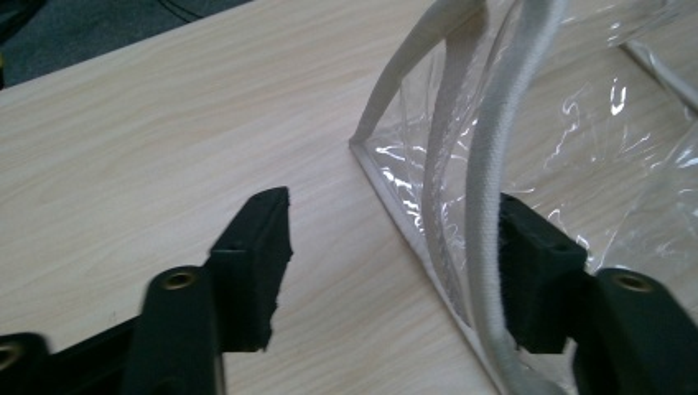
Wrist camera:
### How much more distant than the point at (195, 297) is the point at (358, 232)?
17.7 cm

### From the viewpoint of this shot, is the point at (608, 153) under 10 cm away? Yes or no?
No

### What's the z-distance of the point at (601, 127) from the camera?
26.7 cm

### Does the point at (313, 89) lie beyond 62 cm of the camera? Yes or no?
No

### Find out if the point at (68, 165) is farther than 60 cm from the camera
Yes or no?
No

